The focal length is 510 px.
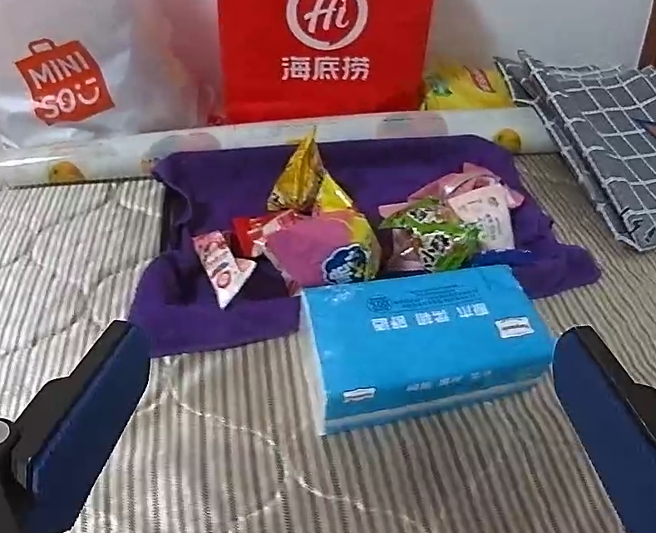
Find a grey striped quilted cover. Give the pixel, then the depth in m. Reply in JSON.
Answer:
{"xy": [259, 518], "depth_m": 0.283}

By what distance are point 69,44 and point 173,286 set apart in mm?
263

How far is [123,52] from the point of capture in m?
0.44

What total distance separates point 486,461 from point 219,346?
204mm

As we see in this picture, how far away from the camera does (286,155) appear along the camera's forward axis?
0.51 m

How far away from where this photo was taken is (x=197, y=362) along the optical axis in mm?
365

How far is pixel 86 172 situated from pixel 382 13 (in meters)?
0.36

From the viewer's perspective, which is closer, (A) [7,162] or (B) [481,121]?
(A) [7,162]

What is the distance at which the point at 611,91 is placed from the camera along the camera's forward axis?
0.60 metres

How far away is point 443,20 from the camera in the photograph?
2.061 ft

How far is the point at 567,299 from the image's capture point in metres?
0.42

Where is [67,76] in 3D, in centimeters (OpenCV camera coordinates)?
(-27.0, -18.4, 44.9)

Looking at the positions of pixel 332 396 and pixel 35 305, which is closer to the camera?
pixel 332 396

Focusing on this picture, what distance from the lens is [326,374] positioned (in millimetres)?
298

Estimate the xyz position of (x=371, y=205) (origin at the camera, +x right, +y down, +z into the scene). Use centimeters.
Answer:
(4.2, -5.9, 49.5)

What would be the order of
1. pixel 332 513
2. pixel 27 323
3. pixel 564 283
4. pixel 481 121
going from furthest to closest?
pixel 481 121 → pixel 564 283 → pixel 27 323 → pixel 332 513

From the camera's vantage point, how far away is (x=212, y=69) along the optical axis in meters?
0.63

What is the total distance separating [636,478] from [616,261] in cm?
45.1

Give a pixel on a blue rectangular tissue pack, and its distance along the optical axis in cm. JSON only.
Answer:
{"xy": [421, 347], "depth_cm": 31.0}
